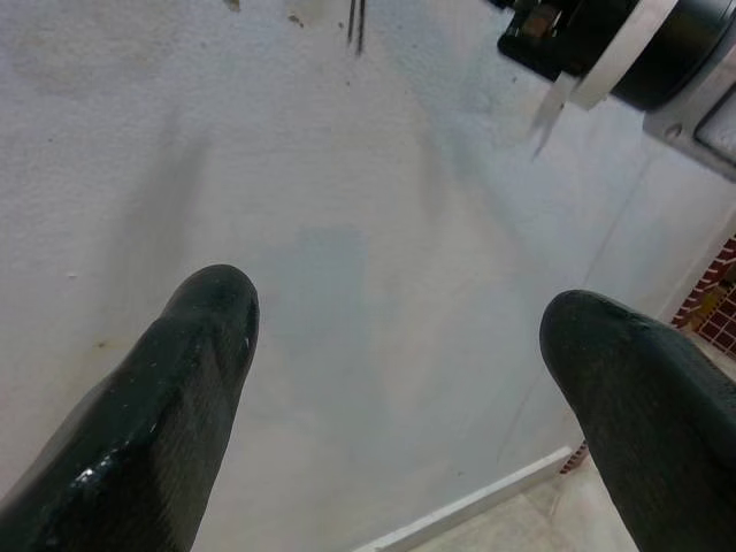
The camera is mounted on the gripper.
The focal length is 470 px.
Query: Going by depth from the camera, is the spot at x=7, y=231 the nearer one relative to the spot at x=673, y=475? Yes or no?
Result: No
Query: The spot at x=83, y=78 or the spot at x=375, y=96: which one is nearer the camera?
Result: The spot at x=83, y=78
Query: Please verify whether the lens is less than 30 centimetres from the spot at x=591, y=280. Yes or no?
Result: No
